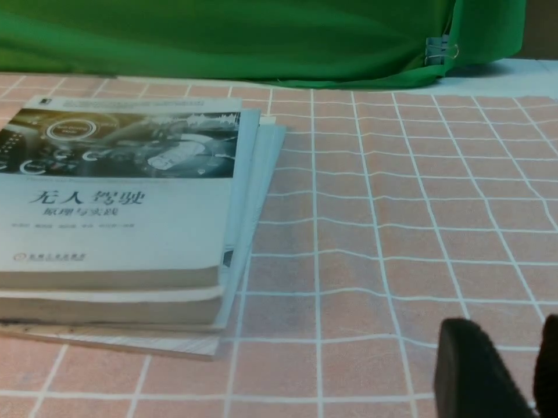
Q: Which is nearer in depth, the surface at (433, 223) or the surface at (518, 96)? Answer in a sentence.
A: Checking the surface at (433, 223) against the surface at (518, 96), the one with less depth is the surface at (433, 223).
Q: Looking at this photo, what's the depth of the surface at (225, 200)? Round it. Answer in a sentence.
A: The surface at (225, 200) is at a depth of 0.33m.
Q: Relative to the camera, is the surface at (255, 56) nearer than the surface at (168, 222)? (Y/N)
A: N
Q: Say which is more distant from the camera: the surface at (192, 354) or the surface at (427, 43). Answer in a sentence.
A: Of the surface at (192, 354) and the surface at (427, 43), the camera is farther from the surface at (427, 43).
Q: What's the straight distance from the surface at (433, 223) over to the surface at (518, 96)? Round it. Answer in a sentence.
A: The surface at (433, 223) and the surface at (518, 96) are 0.25m apart.
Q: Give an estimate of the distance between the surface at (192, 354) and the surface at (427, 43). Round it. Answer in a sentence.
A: Between the surface at (192, 354) and the surface at (427, 43), the distance is 0.40m.
